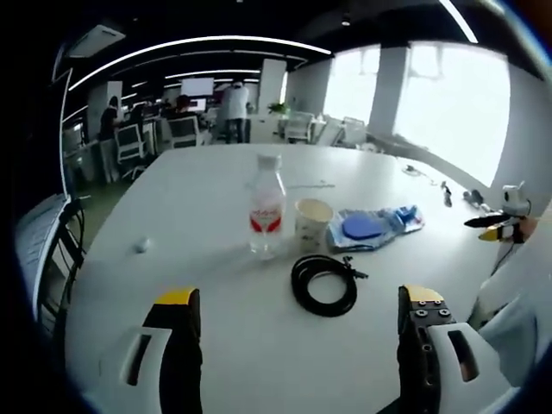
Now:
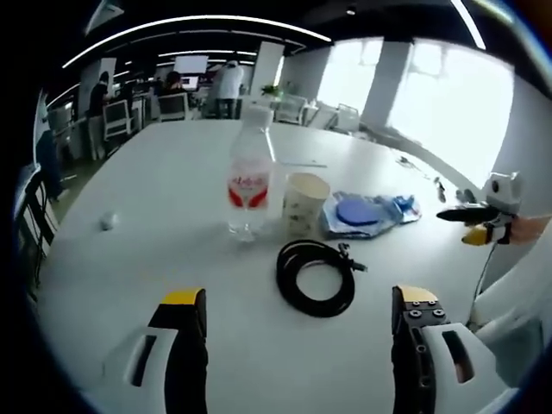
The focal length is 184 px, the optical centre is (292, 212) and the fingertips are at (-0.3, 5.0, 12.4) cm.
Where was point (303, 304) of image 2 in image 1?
[314, 307]
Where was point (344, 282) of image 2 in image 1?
[348, 288]
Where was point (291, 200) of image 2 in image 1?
[301, 224]
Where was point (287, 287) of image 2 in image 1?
[300, 294]
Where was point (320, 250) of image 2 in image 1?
[327, 263]
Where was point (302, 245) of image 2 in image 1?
[311, 260]
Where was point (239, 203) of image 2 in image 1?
[259, 229]
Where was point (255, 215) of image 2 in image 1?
[272, 237]
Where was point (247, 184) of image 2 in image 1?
[264, 214]
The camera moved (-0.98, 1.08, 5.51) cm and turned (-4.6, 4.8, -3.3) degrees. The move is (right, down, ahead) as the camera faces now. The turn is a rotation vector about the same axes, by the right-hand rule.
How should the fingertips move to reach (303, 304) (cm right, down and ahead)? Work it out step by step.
Match in image 1: (314, 307)
Lens distortion: too large to triangulate
Depth by eye ~ 19.0 cm
Right of the camera ~ 1.2 cm
Down from the camera ~ 10.4 cm
From the fingertips = (right, down, depth) - fingertips = (1.2, 10.4, 19.0) - (-0.3, 5.0, 12.4) = (1.5, 5.4, 6.6) cm
If I closed now, would that point be between the fingertips? no
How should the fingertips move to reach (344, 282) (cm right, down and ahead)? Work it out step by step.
Match in image 1: (348, 288)
Lens distortion: too large to triangulate
Depth by eye ~ 22.4 cm
Right of the camera ~ 6.9 cm
Down from the camera ~ 9.3 cm
From the fingertips = (right, down, depth) - fingertips = (6.9, 9.3, 22.4) - (-0.3, 5.0, 12.4) = (7.2, 4.3, 10.0) cm
If I closed now, would that point be between the fingertips? no
